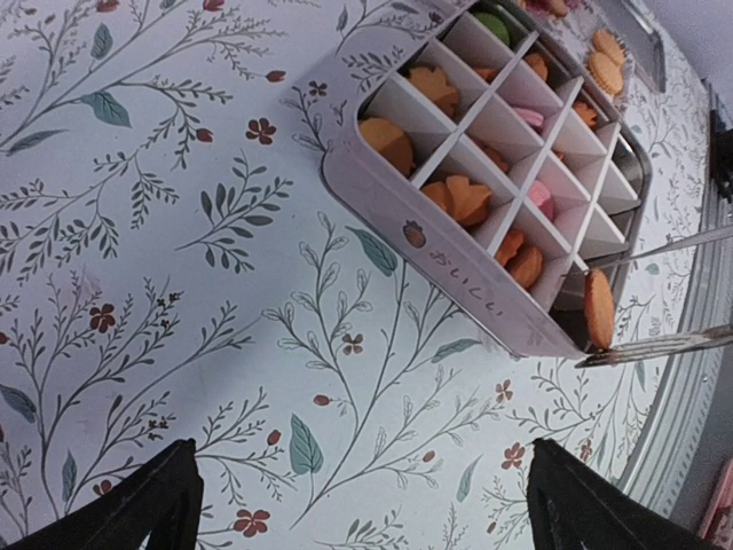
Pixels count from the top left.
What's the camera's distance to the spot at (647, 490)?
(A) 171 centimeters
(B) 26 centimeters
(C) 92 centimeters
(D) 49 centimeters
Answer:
B
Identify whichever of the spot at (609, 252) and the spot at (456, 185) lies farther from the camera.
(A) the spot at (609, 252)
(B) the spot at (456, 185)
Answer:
A
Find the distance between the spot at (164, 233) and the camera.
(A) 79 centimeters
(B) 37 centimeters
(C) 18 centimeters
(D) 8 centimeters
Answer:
C
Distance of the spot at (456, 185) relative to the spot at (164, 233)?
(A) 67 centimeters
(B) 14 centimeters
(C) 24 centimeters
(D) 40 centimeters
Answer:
B
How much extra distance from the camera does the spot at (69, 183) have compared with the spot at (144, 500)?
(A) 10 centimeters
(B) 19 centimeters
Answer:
A
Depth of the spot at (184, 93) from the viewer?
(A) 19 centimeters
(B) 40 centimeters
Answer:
A
